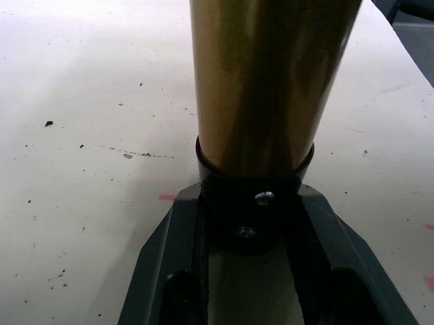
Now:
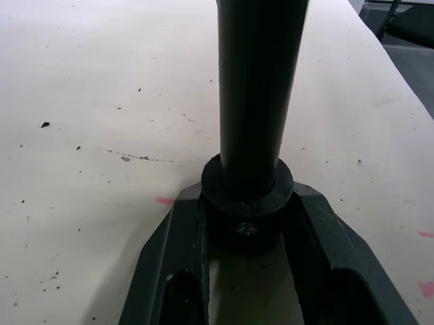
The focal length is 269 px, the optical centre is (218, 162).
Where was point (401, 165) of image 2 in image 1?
[409, 155]
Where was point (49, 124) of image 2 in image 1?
[52, 122]
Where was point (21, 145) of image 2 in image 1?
[26, 145]
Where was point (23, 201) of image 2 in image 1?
[29, 201]
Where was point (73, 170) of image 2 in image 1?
[77, 168]
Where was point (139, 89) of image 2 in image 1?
[140, 84]
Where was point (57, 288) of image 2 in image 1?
[64, 285]
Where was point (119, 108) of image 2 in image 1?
[120, 104]
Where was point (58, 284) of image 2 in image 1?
[65, 281]
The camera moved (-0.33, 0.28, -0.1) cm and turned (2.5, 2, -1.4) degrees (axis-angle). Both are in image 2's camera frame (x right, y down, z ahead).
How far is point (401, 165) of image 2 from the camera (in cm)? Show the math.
Same point in image 1: (409, 155)
Lens distortion: small
Without the rotation = (409, 155) rotated by (-2.5, -2, 1.4) degrees = (395, 171)
Disparity in x = 395 − 401 = -6 px, too small to triangulate
Depth by eye ≈ 12.4 cm
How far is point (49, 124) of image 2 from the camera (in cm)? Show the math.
Same point in image 1: (52, 122)
Lens distortion: small
Without the rotation = (52, 122) rotated by (-2.5, -2, 1.4) degrees = (41, 129)
Disparity in x = 41 − 49 = -8 px, too small to triangulate
Depth by eye ≈ 13.4 cm
